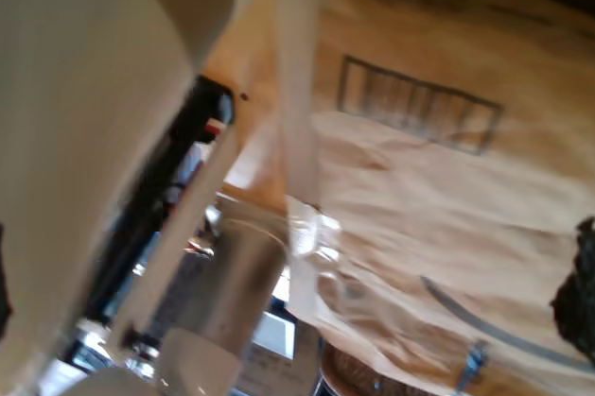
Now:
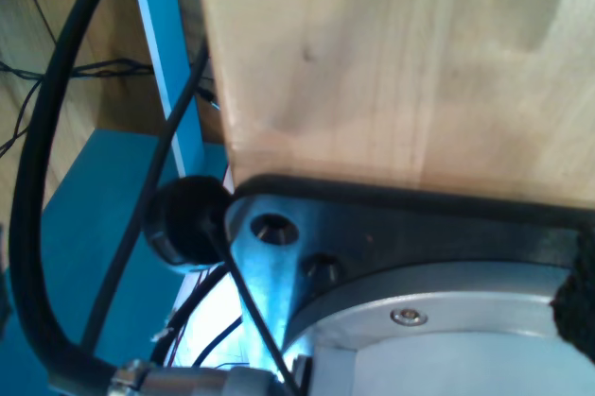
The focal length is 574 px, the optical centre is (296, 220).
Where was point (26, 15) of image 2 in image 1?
out of view
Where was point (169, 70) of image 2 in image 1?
out of view
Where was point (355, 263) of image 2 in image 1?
moved
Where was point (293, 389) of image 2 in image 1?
moved
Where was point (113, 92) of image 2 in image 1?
out of view
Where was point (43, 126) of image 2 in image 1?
out of view
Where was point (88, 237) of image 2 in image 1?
out of view
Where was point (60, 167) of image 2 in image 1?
out of view
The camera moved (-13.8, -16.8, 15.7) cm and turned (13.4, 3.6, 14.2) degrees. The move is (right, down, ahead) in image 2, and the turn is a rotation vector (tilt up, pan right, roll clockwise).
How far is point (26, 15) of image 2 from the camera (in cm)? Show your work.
Match in image 1: out of view, so can't triangulate
Depth ≈ 107.6 cm
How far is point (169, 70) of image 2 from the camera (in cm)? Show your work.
Match in image 1: out of view, so can't triangulate
Depth ≈ 92.9 cm
